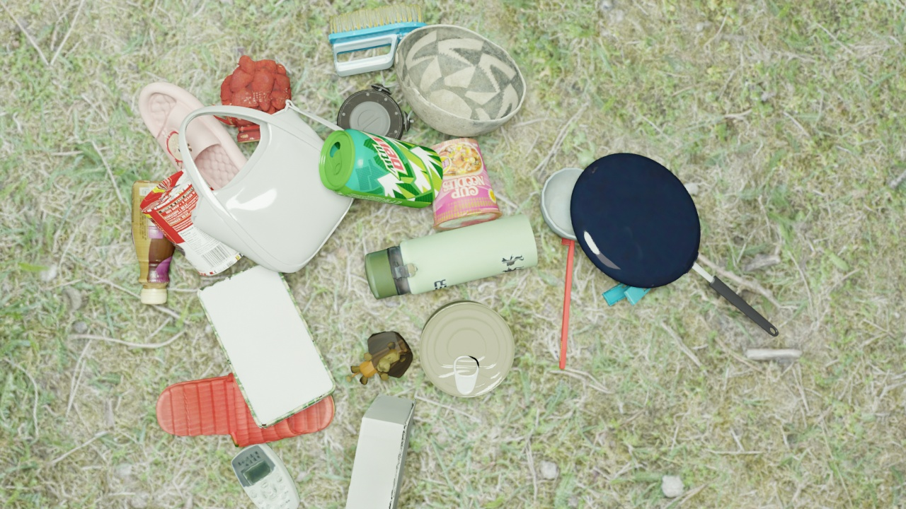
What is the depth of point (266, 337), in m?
0.84
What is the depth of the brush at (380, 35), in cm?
89.2
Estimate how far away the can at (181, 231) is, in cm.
84.7
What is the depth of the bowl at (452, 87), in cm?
87.5
